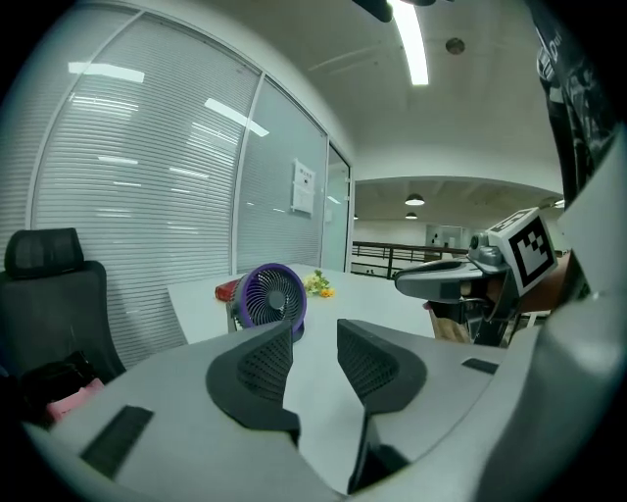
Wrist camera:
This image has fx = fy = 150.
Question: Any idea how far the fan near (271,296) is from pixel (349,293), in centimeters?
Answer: Around 48.4 cm, point to point.

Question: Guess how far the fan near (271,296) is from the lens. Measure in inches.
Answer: The camera is 10.9 in from the fan near (271,296).

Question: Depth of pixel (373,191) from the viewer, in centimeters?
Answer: Looks like 396.2 cm.

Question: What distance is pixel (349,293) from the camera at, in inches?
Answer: About 26.6 in from the camera.

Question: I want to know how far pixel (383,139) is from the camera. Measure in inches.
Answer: It's roughly 88.9 in from the lens.

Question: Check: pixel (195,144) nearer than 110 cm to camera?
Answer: yep

